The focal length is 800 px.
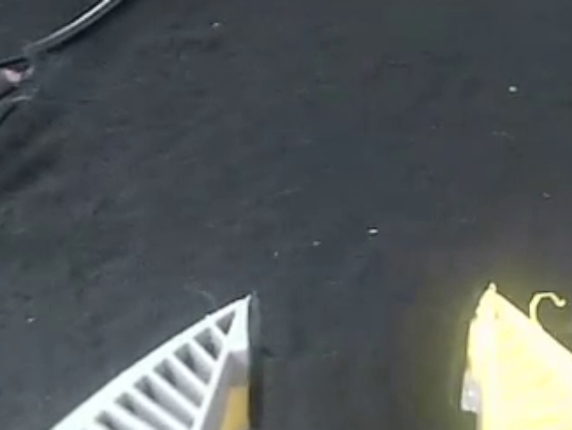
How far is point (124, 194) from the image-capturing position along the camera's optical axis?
23.0 centimetres

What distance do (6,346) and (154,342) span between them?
0.121ft

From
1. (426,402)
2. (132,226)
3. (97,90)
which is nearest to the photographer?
(426,402)

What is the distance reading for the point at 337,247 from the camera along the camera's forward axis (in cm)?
21.5

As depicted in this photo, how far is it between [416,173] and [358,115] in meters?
0.027

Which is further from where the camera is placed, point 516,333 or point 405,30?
point 405,30

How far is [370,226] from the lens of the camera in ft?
0.715

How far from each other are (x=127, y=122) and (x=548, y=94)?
0.418 ft

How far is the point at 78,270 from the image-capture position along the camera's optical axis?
21.7cm

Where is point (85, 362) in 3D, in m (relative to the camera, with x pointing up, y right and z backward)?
(-0.036, -0.050, -0.203)

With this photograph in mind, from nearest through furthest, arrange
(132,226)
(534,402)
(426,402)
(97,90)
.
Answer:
(534,402), (426,402), (132,226), (97,90)

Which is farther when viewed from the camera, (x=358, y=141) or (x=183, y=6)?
(x=183, y=6)

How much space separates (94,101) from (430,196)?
4.21 inches

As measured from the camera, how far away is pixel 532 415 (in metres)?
0.097

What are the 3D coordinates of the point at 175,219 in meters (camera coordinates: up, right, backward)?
(-0.001, -0.031, -0.224)

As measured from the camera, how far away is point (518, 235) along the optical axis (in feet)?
0.699

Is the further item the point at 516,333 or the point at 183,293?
the point at 183,293

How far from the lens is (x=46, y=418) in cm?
19.6

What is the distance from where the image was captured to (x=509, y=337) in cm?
11.2

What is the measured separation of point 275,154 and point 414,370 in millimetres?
76

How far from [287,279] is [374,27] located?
95 mm

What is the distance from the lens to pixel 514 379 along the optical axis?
0.103m

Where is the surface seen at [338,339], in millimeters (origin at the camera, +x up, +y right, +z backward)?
(-31, 13, -201)
